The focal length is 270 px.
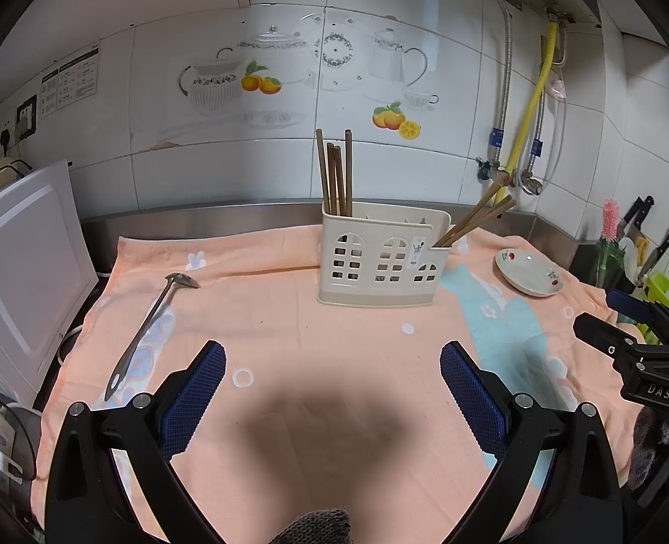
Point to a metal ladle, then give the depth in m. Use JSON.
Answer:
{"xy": [149, 318], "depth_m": 0.305}

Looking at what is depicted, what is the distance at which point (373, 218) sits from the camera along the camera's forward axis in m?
0.395

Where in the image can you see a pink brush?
[609, 217]

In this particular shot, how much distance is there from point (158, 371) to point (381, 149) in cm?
49.0

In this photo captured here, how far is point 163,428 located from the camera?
5.8 cm

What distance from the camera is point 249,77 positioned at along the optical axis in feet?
1.072

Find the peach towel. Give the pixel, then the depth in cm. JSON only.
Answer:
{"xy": [287, 335], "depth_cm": 34.5}

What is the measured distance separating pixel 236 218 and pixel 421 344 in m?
0.354

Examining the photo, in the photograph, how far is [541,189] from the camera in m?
0.476

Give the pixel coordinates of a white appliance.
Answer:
(25,265)

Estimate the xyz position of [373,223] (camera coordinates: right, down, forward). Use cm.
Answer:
(5.0, -6.1, 33.4)

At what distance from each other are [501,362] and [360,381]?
0.701ft

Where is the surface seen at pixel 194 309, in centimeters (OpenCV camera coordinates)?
(-20.6, 5.5, 35.4)

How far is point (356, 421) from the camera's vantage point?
24.9 centimetres

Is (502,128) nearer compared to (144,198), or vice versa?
(144,198)

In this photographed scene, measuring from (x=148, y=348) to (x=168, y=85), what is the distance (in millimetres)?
399

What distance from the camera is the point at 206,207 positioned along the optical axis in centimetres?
40.9

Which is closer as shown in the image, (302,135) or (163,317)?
(163,317)

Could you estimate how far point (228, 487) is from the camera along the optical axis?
0.556 feet

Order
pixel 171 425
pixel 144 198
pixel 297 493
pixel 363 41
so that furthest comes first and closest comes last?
pixel 144 198
pixel 363 41
pixel 297 493
pixel 171 425

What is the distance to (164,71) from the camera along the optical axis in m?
0.275

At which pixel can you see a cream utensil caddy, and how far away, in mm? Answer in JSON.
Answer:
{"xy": [380, 265], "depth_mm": 372}
